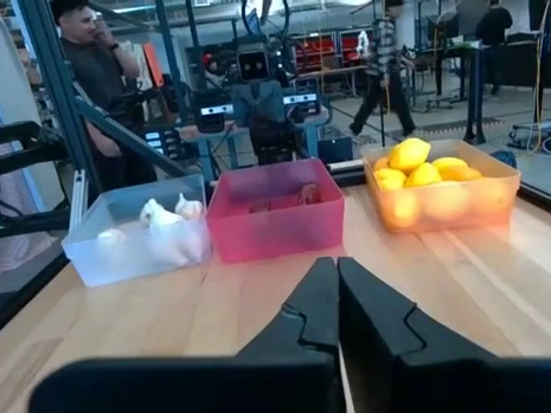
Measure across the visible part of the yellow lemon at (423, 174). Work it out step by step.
Actual size ≈ 4.3 cm
Edge pixels: (407, 179), (436, 171)
Size in the image = √((436 - 407)² + (179 - 171)²) = 30 px
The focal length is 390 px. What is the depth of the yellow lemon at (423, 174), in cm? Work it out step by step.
Depth = focal length · actual size / size in the image = 390 · 4.3 / 30 = 55.9 cm
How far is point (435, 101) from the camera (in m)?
5.192
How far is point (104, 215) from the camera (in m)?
0.700
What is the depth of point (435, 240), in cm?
50.5
